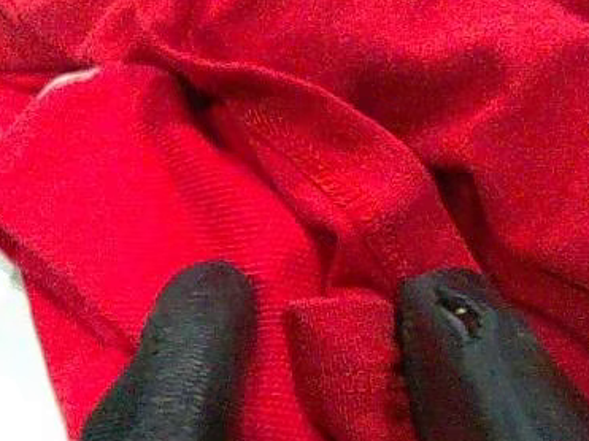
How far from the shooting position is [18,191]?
122 millimetres

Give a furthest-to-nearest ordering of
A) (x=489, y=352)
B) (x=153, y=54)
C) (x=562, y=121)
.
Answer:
(x=153, y=54)
(x=562, y=121)
(x=489, y=352)

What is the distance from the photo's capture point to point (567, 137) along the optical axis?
9.8 cm

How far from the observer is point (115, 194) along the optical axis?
0.12m

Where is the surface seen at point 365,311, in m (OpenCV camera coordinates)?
(0.010, 0.014, 0.096)

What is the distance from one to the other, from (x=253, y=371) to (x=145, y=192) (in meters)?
0.05

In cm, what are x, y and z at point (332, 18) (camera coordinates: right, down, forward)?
(0.7, -3.7, 12.3)

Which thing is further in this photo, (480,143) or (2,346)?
(2,346)

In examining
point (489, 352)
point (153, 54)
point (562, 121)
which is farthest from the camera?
point (153, 54)

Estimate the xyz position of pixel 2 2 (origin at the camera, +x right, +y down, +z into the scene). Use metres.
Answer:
(-0.086, -0.064, 0.193)

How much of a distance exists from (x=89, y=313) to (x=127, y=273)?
0.43 inches

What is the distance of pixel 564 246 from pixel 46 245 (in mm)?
86

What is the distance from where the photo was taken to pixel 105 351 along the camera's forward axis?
0.12 metres

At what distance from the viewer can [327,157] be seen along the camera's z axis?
4.45 inches

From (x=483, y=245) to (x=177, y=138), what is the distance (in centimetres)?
6.3

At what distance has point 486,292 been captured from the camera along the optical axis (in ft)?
0.27

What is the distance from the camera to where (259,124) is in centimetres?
12.3

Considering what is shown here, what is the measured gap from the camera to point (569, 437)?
0.197 feet

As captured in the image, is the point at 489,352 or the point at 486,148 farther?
the point at 486,148

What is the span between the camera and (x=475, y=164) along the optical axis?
0.342 feet

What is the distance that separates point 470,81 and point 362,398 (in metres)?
0.05

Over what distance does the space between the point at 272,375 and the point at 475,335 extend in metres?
0.03
